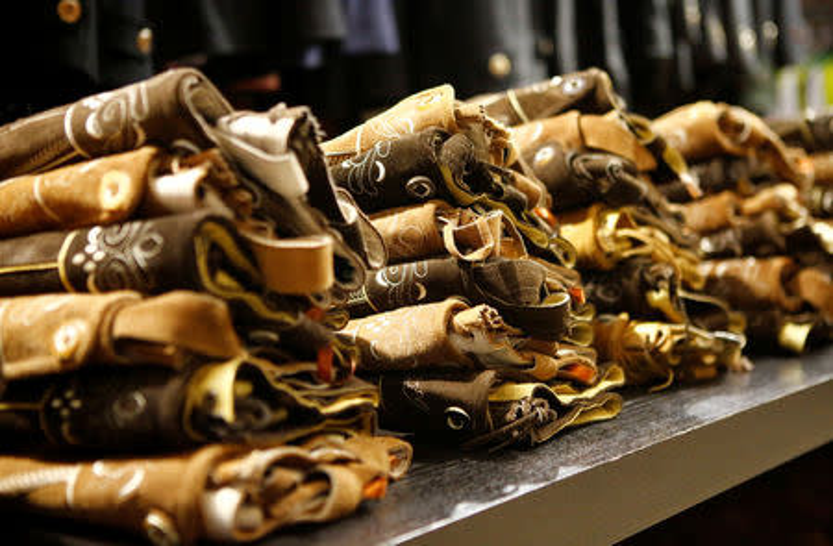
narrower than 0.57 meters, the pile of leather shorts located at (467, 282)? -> yes
